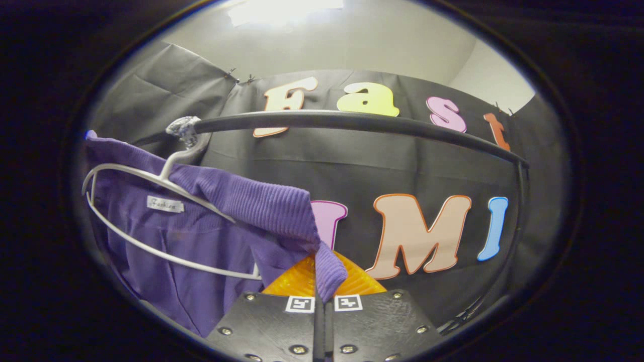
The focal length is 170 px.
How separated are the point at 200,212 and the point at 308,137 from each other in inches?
17.39

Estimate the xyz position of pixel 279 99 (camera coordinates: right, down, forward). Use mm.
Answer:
(-190, -422, 595)

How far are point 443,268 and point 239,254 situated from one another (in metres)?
0.553

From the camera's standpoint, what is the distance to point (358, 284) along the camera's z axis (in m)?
0.083

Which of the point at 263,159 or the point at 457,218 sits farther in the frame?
the point at 263,159

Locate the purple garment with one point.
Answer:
[241, 206]

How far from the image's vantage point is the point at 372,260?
15.30 inches

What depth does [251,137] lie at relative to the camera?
0.567 metres

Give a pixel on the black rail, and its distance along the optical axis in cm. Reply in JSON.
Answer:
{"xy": [352, 123], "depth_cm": 12.4}

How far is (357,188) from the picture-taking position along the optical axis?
44.0 cm

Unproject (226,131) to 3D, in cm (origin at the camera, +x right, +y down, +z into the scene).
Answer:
(-42.4, -26.5, 58.3)

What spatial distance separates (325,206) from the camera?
1.451 ft

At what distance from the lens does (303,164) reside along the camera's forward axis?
1.613 ft

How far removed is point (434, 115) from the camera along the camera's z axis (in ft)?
1.619

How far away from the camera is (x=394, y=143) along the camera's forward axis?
45.9 centimetres

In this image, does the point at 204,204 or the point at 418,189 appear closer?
the point at 204,204

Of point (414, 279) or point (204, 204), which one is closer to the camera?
point (204, 204)

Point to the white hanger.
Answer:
(149, 251)

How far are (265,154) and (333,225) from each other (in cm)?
35.2

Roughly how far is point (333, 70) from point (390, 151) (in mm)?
625
